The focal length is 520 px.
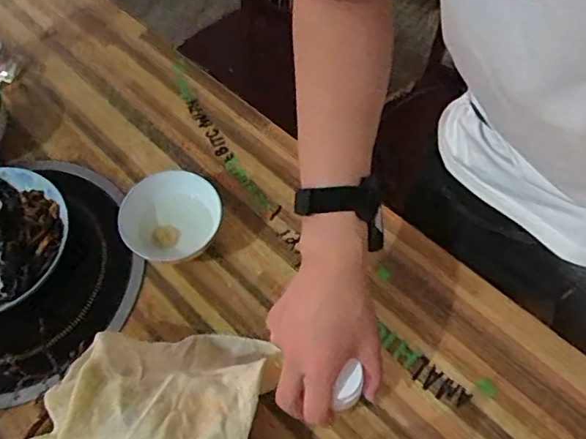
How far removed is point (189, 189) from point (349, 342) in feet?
0.88

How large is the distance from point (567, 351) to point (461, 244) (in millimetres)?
152

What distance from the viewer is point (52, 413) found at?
17.11 inches

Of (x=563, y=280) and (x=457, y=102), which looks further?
(x=563, y=280)

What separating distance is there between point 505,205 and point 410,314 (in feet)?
0.52

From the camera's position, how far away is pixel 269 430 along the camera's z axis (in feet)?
1.67

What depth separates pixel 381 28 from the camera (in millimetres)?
429

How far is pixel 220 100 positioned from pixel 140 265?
0.871 feet

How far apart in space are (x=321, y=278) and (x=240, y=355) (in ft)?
0.53

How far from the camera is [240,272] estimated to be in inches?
23.38

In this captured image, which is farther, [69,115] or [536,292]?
[69,115]

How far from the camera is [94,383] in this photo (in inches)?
17.01

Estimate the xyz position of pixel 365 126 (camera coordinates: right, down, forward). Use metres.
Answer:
(0.059, -0.079, 0.444)

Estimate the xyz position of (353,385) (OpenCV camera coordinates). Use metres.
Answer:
(0.050, 0.140, 0.446)

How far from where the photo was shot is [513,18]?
283mm

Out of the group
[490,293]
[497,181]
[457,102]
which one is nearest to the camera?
[497,181]

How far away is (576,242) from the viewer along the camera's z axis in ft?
1.54

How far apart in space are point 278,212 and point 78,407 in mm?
316

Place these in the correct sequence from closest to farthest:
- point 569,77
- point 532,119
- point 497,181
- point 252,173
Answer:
point 569,77 < point 532,119 < point 497,181 < point 252,173

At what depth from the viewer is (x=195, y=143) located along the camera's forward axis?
0.69m

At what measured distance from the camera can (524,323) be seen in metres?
0.59

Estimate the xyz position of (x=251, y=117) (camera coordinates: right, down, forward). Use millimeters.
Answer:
(-56, -137, 692)
